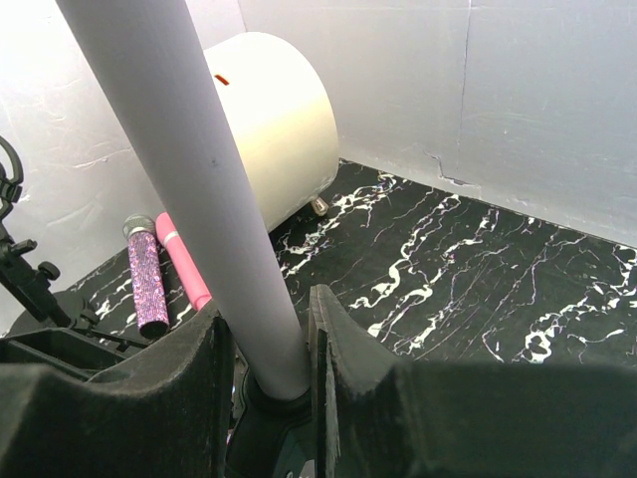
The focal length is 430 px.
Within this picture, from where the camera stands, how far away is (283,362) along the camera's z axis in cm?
11.7

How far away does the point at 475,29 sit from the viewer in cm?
50.5

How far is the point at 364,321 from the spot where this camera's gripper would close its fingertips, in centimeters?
35.2

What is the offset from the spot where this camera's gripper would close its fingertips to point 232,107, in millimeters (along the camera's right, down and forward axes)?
(-76, -158, 304)

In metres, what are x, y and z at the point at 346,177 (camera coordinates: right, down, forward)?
(0.045, -0.100, 0.710)

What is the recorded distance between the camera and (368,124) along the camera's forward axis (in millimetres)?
697

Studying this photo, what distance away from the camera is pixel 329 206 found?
659 millimetres

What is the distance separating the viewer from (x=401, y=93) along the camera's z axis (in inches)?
24.48

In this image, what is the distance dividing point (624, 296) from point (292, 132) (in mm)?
393

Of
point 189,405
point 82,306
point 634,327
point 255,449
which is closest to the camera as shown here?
point 189,405

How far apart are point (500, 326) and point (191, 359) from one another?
0.433 meters

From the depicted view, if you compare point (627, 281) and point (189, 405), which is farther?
point (627, 281)

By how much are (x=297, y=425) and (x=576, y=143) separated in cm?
50.3

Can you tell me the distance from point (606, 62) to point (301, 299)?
0.403 m

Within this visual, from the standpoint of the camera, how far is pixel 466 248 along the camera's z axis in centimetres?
54.2

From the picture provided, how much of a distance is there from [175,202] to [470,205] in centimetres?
56.7

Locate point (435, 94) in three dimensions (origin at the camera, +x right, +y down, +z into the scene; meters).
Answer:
(0.155, -0.194, 0.586)

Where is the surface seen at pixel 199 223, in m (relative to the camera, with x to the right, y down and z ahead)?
(-0.024, -0.003, 0.087)

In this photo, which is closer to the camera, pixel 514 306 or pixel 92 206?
pixel 514 306

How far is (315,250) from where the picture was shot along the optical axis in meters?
0.590

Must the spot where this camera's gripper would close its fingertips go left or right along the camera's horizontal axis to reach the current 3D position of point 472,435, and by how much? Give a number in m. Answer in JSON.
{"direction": "right", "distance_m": 0.027}

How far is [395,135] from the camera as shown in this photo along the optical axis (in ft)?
2.200

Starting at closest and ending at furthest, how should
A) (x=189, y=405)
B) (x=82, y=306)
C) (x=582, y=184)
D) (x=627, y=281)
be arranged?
(x=189, y=405), (x=627, y=281), (x=582, y=184), (x=82, y=306)

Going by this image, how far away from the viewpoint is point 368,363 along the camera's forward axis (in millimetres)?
79

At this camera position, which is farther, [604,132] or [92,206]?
[92,206]

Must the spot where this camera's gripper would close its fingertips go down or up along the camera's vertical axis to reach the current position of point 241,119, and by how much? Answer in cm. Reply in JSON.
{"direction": "up", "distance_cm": 14.5}

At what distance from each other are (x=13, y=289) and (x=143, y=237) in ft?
0.756
